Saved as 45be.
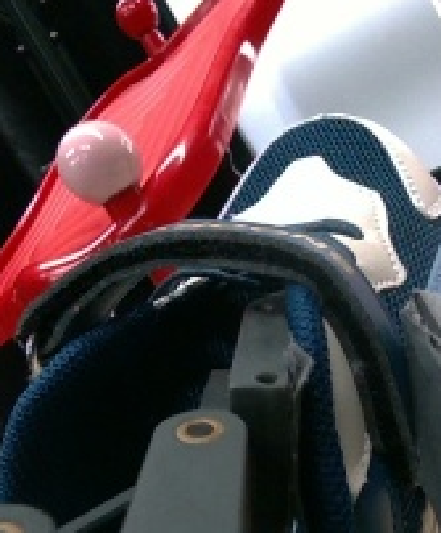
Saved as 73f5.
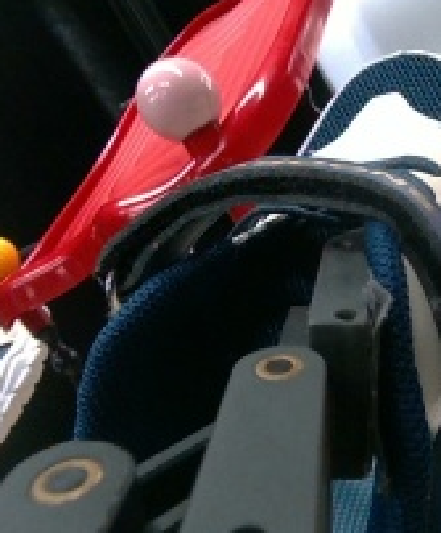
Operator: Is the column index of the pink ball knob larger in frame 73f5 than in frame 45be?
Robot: yes
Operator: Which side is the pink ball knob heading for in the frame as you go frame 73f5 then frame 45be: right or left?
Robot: left
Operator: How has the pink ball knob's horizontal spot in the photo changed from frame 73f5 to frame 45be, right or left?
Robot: left
